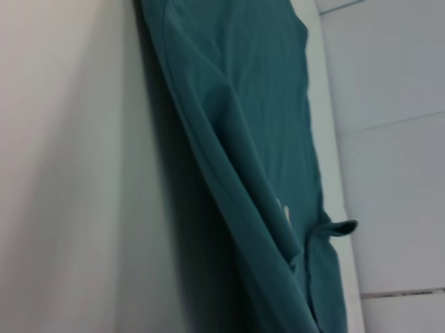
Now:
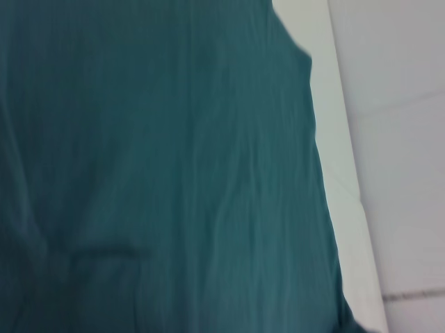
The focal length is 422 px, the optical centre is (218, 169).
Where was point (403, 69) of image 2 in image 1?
[388, 90]
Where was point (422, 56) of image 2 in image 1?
[405, 81]
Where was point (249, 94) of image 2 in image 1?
[270, 75]
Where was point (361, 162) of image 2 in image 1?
[345, 170]
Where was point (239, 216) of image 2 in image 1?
[263, 168]
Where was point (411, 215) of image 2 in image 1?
[388, 220]
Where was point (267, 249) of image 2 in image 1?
[280, 205]
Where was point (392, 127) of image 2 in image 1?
[375, 141]
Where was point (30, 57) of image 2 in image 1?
out of view
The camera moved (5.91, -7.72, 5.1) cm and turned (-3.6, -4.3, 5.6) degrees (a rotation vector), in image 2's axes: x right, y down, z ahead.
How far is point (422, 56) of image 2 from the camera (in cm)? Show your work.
Match in image 1: (405, 81)
Lens distortion: small
Without the rotation = (405, 81) rotated by (3.6, 4.3, -5.6) degrees = (436, 29)
Parallax in y = 29 - 56 = -27 px
Pixels from centre = 29 - 169 = -140 px
Depth = (focal length · move down - pixels from centre · move ahead) / parallax = (422 · (-7.72) - (-140) · 5.1) / (-27) = (-3257.84 - (-714)) / (-27) = -2543.84 / (-27) = 94.2 cm
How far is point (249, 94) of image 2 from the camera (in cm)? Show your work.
Match in image 1: (270, 75)
Lens distortion: small
Without the rotation = (270, 75) rotated by (3.6, 4.3, -5.6) degrees = (293, 39)
Parallax in y = 39 - 94 = -55 px
Pixels from centre = 39 - 169 = -130 px
Depth = (focal length · move down - pixels from centre · move ahead) / parallax = (422 · (-7.72) - (-130) · 5.1) / (-55) = (-3257.84 - (-663)) / (-55) = -2594.84 / (-55) = 47.2 cm
